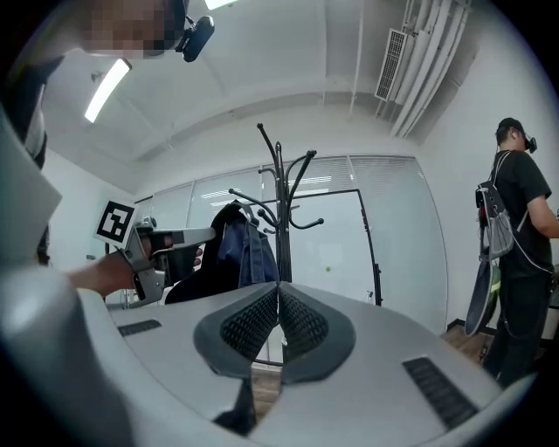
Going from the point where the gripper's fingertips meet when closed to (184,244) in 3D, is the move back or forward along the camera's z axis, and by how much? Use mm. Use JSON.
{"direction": "forward", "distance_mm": 68}

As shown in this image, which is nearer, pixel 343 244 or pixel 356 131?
pixel 343 244

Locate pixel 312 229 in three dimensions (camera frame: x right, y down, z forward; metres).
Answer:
(0.228, 0.056, 0.922)

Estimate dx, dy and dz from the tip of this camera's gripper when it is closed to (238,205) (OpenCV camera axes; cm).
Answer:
(-6.4, -8.0, 10.9)

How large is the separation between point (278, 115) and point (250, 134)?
1.816 ft

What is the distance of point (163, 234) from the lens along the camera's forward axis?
0.157 m

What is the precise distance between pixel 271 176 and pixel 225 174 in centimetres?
67.1

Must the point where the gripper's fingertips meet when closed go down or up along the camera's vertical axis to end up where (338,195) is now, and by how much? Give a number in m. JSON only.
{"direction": "up", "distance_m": 0.250}

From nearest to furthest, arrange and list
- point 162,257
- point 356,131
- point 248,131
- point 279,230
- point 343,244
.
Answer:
point 162,257, point 279,230, point 343,244, point 356,131, point 248,131

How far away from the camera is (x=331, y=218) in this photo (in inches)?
35.69

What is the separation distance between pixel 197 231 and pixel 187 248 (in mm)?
40

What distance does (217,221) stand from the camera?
0.226 meters

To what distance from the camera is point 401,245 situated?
1.071 m

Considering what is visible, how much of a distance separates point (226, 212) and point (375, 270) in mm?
958

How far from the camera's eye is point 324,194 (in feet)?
3.161

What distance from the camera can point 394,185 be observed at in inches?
48.49

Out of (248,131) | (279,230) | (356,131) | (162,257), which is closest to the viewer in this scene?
(162,257)

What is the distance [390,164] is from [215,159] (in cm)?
242.5

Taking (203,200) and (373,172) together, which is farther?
(203,200)

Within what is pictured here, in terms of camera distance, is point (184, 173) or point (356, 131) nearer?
point (356, 131)

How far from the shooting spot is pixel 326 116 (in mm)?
1609

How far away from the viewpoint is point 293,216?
0.977 meters

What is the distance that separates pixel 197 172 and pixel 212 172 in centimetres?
31.6

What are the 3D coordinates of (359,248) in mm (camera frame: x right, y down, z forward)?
(537, 184, 810)

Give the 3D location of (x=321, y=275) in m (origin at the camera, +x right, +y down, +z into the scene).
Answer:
(0.277, 0.360, 0.822)

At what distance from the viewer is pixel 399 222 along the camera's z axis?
1.131 metres

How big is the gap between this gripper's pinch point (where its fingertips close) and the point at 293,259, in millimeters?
821
